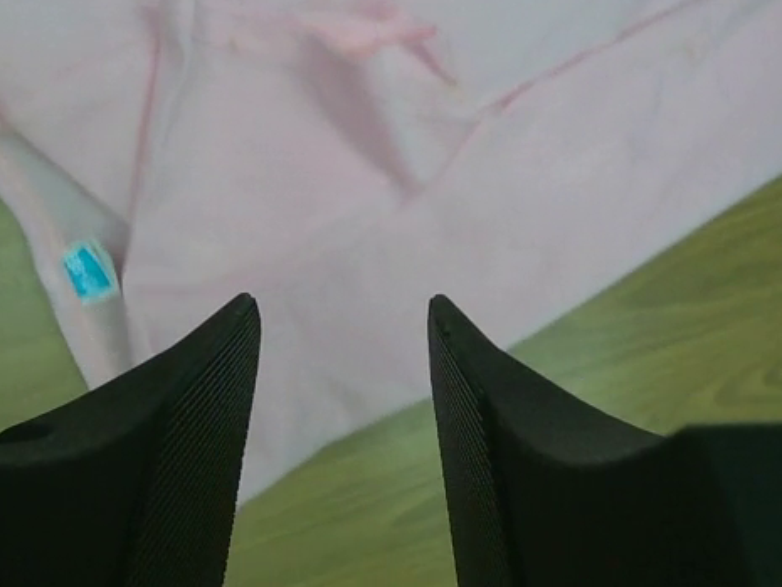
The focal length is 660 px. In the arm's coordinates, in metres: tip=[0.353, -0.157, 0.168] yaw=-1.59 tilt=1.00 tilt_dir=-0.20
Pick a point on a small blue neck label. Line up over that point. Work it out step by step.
Small blue neck label: at (88, 264)
Going straight down, the gripper lands at: (260, 301)
Error right in the image ≈ -0.072 m
Error up in the image ≈ 0.016 m
Image right, in the arm's axes = (cos(yaw), sin(yaw)) = (cos(-1.59), sin(-1.59)) = (-0.019, -1.000)
Image up, in the arm's axes = (-sin(yaw), cos(yaw)) = (1.000, -0.019)
Move = error right × image right + error up × image up = -0.072 × (-0.019, -1.000) + 0.016 × (1.000, -0.019) = (0.017, 0.072) m
New position = tip + move = (0.353, -0.157) + (0.017, 0.072) = (0.370, -0.085) m
Distance to move = √(0.017² + 0.072²) = 0.074 m
Lined up already (within 0.02 m)? 0.074 ≥ 0.02, so no
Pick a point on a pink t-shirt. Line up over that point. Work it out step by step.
Pink t-shirt: at (473, 59)
Going straight down, the gripper lands at: (260, 301)
Error right in the image ≈ 0.103 m
Error up in the image ≈ 0.120 m
Image right, in the arm's axes = (cos(yaw), sin(yaw)) = (cos(-1.59), sin(-1.59)) = (-0.019, -1.000)
Image up, in the arm's axes = (-sin(yaw), cos(yaw)) = (1.000, -0.019)
Move = error right × image right + error up × image up = 0.103 × (-0.019, -1.000) + 0.120 × (1.000, -0.019) = (0.118, -0.105) m
New position = tip + move = (0.353, -0.157) + (0.118, -0.105) = (0.471, -0.262) m
Distance to move = √(0.118² + (-0.105)²) = 0.158 m
Lined up already (within 0.02 m)? 0.158 ≥ 0.02, so no
